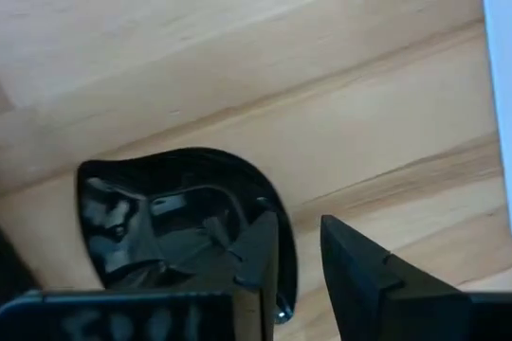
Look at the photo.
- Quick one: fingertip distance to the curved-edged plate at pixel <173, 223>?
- About 6.5 cm.
